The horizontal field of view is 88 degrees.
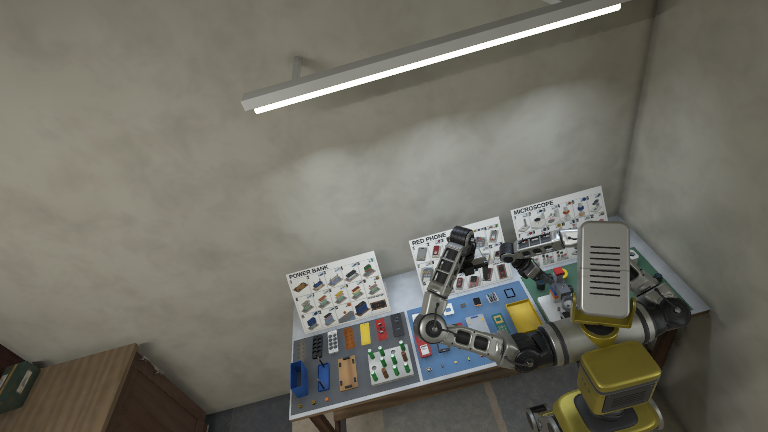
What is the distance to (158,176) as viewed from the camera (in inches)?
59.96

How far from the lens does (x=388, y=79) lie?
1.424 metres

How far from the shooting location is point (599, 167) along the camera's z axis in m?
1.806

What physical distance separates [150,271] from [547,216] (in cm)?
180.9

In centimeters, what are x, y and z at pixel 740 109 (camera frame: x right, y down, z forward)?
(106.4, -31.8, 119.7)

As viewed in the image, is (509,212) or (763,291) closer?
(763,291)

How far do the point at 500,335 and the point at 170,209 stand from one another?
4.385ft

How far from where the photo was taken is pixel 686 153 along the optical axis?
1454mm

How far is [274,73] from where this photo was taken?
1.355 meters

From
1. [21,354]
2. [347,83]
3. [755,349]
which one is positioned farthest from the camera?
[21,354]

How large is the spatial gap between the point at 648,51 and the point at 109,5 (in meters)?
1.823

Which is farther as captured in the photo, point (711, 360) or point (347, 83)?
point (711, 360)

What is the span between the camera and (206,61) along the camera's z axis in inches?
51.24

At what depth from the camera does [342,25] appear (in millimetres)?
1295

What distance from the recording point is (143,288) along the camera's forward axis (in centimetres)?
185.3

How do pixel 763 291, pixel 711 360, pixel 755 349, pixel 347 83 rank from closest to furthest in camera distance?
pixel 347 83 → pixel 763 291 → pixel 755 349 → pixel 711 360

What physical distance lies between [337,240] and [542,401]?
1.441 m

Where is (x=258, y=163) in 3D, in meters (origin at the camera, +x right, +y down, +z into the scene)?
(-0.485, -0.203, 1.550)

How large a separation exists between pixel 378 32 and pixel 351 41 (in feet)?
0.308

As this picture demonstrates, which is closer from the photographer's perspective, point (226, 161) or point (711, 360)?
point (226, 161)

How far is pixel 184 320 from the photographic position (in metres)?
2.022

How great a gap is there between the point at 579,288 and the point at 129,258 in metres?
1.759

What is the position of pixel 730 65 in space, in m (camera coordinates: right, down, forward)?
(1.028, -0.447, 1.190)
